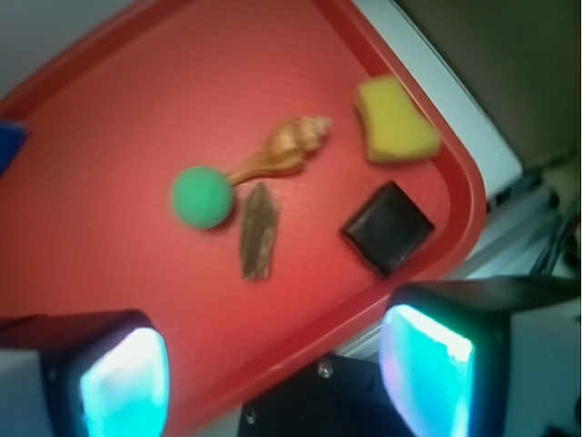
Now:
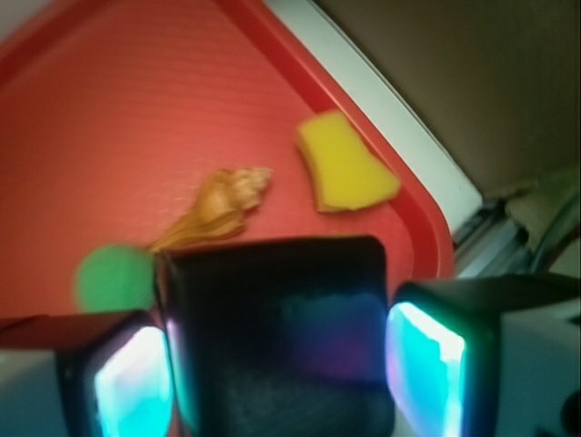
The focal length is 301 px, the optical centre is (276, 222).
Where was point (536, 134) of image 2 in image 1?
[566, 102]
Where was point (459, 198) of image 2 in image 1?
[500, 165]
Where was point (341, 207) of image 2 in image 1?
[387, 153]
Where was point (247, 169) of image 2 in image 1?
[312, 117]
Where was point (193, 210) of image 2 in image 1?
[265, 147]
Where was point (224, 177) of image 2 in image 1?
[293, 122]
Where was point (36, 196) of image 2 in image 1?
[146, 130]
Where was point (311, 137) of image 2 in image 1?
[367, 95]
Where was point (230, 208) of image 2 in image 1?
[295, 144]
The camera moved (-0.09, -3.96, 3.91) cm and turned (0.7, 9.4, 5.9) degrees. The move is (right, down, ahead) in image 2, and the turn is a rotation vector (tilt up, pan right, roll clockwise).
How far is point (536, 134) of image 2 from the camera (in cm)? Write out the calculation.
In image 1: (566, 102)
Lens distortion: too large to triangulate
Depth ≈ 14.9 cm
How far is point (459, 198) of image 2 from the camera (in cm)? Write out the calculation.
In image 1: (500, 165)
Lens distortion: too large to triangulate
Depth ≈ 20.5 cm
